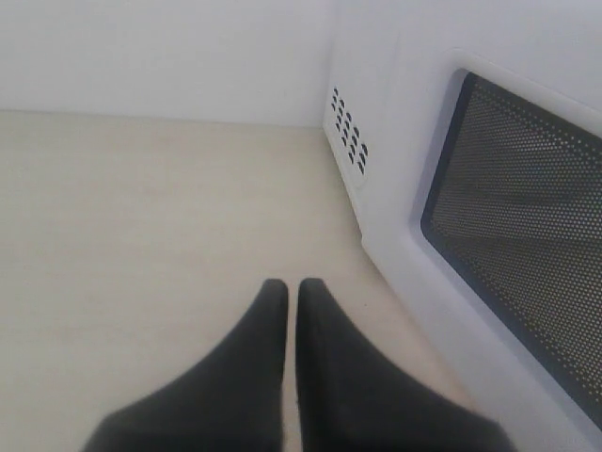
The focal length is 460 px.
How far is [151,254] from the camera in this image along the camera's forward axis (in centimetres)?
40.6

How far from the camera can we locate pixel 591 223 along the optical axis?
21.8 centimetres

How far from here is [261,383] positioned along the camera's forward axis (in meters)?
0.07

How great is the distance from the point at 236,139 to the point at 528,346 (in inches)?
17.81

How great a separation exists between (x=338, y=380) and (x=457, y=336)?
270 mm

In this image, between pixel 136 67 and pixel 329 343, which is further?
pixel 136 67

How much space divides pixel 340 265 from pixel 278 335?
343 mm

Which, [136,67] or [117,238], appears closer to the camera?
[117,238]

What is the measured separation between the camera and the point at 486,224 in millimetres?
284

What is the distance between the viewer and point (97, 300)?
14.02 inches

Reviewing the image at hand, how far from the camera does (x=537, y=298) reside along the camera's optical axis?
0.821 ft

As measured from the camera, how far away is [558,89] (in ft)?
0.71

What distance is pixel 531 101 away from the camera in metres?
0.24

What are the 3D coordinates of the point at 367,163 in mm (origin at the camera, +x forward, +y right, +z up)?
(440, 65, 40)

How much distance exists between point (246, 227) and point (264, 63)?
0.26m

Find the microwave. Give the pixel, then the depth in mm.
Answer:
(376, 94), 421 mm

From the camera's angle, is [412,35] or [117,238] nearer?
[412,35]

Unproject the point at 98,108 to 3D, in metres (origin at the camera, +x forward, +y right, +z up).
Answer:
(0.624, -0.269, 0.129)
